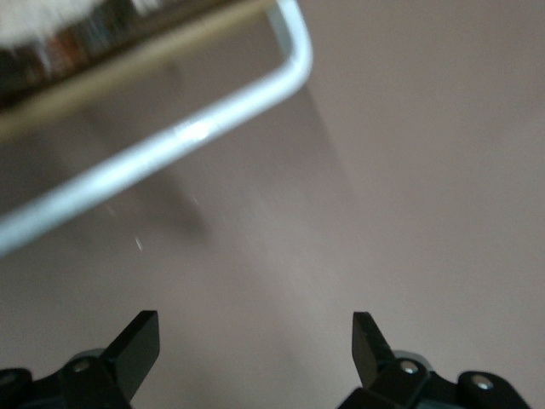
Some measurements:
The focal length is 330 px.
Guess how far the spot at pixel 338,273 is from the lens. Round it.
approximately 33 centimetres
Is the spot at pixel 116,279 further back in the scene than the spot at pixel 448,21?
no
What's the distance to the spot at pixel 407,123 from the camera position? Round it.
approximately 34 centimetres
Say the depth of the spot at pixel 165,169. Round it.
approximately 26 centimetres
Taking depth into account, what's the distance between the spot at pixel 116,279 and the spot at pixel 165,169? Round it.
approximately 9 centimetres
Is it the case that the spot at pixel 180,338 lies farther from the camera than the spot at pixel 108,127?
yes
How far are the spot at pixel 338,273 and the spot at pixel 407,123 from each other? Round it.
approximately 17 centimetres
